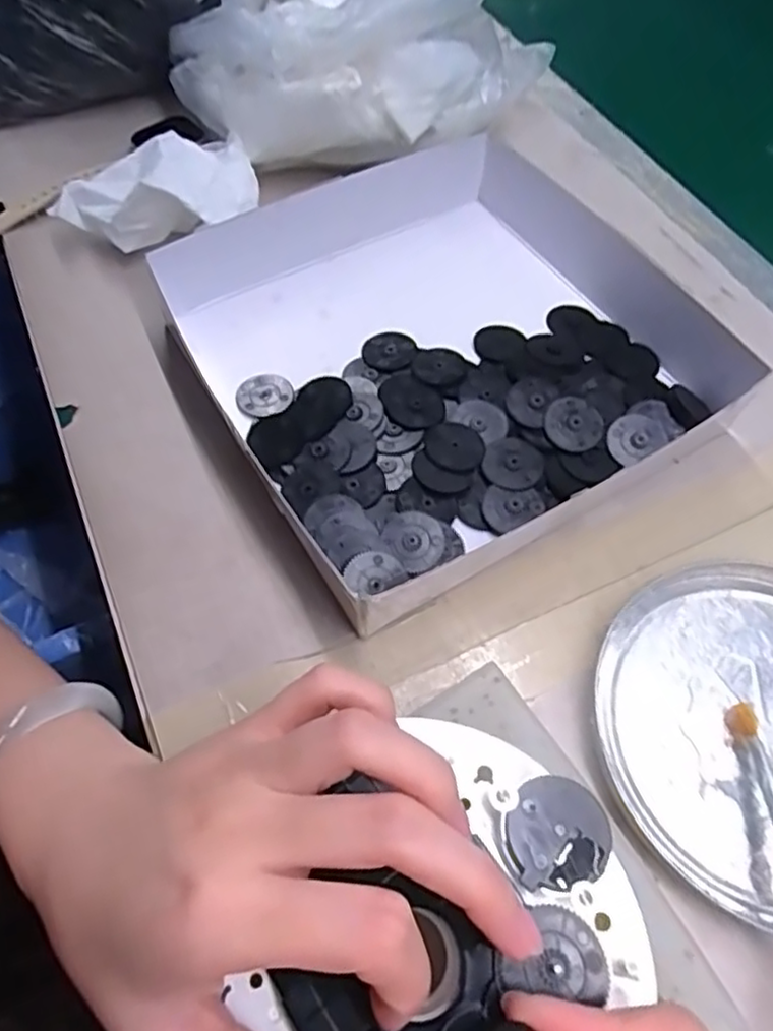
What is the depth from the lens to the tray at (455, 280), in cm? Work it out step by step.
Edge pixels: (266, 492), (664, 271)
Actual span parallel to the image plane: about 21.8 cm
Span in the image = sqrt((664 - 266)^2 + (492 - 271)^2) = 455 px
Focal length: about 670 px
Depth = focal length * actual span / span in the image = 670 * 21.8 / 455 = 32.1 cm
